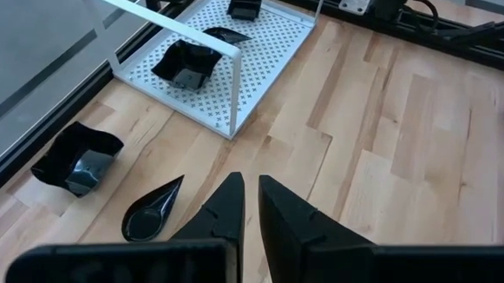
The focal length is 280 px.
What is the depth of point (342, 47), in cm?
51.7
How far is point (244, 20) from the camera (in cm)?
55.1
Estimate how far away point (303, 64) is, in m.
0.491
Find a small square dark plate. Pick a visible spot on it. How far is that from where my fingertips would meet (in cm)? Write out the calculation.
Where the fingertips would meet: pixel (254, 186), depth ≈ 11.0 cm
Small square dark plate: pixel (245, 7), depth ≈ 54.9 cm
Forward = object depth − fingertip depth = 54.9 − 11.0 = 43.9 cm
Right of the fingertips ≈ 2.2 cm
Down from the fingertips ≈ -27.3 cm
Distance = √(forward² + right² + down²) = √(43.9² + 2.2² + (-27.3)²) = 51.7 cm
